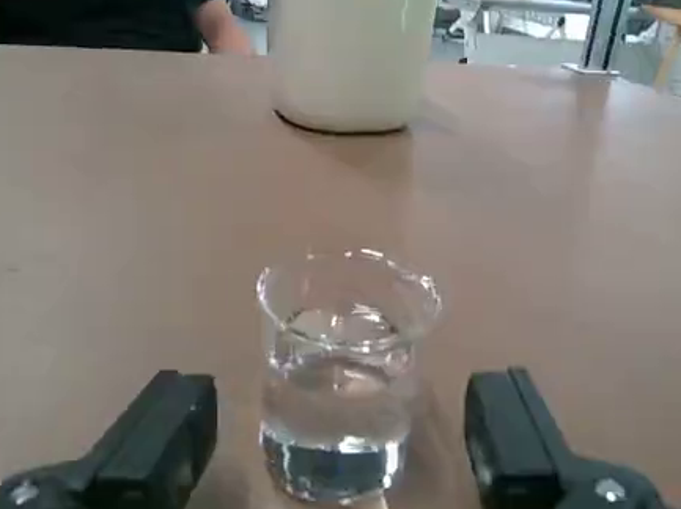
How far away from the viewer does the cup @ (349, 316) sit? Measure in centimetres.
Around 18.7 cm.
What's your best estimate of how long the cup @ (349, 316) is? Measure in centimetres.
Around 7.1 cm.
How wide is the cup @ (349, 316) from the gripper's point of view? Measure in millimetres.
Around 41 mm.
